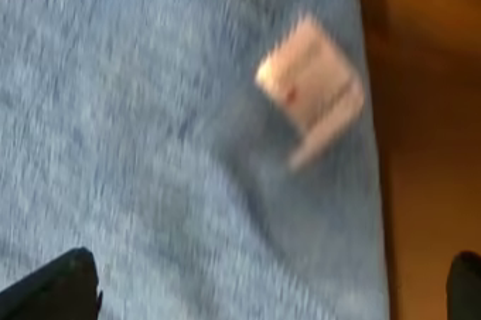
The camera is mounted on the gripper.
For this frame, decide whether the end effector is aligned with the blue cloth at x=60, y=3 to within 3.2 centimetres. Write 1 for yes and 0 for no.
0
